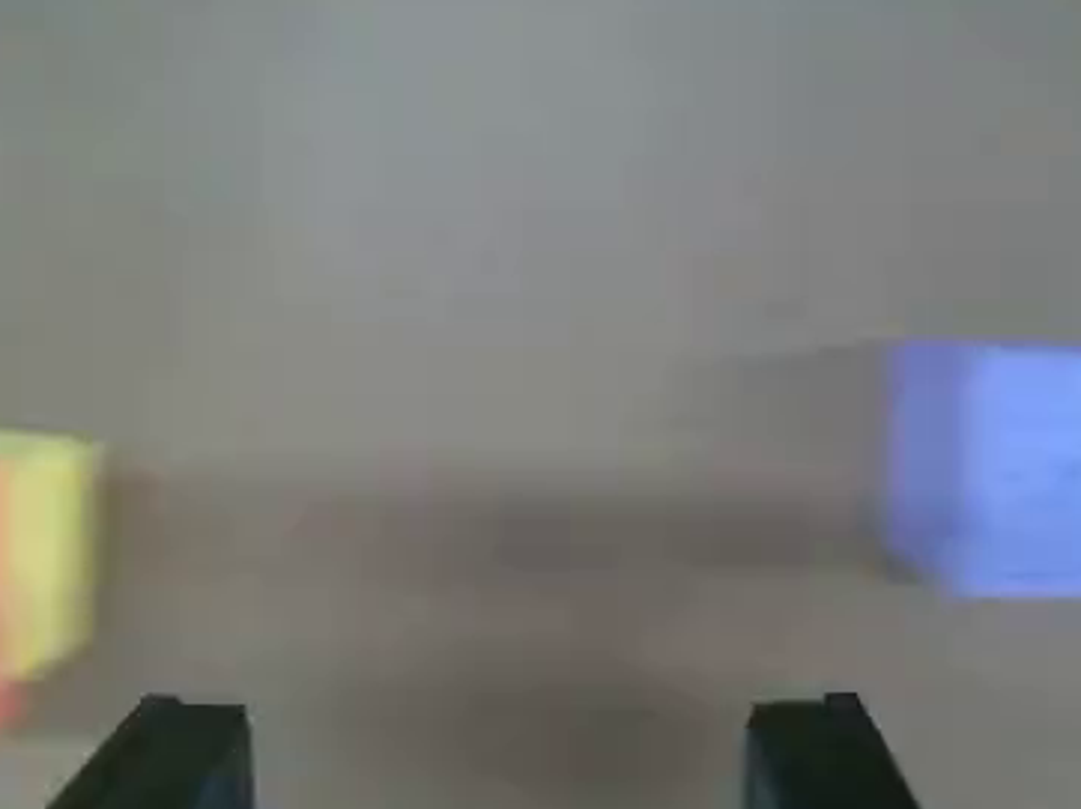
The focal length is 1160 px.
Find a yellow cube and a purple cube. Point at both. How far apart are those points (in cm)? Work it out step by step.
Yellow cube: pixel (49, 473), depth ≈ 30.9 cm
Purple cube: pixel (1043, 464), depth ≈ 26.7 cm
Offset in the image plane ≈ 25.0 cm
Depth offset = 30.9 - 26.7 = 4.2 cm
Straight-line distance = √(offset in the image plane² + depth offset²) = √(25.0² + 4.2²) = 25.4 cm
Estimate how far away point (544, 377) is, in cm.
32.8
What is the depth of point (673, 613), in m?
0.333
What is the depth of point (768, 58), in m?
0.325
